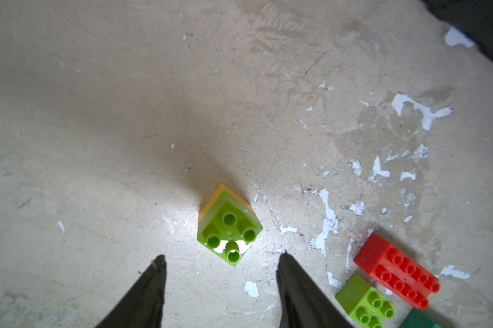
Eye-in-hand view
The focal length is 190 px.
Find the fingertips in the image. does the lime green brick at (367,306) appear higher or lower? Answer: In the image, the lime green brick at (367,306) appears lower than the fingertips.
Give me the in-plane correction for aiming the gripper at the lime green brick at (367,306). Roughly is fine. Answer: For the TCP to aim directly at the lime green brick at (367,306), the required in-plane correction is 5 inches to the right and 4 inches down.
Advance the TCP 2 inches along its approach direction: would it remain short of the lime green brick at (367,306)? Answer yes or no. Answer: no
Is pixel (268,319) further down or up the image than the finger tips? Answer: Pixel (268,319) is further down in the image.
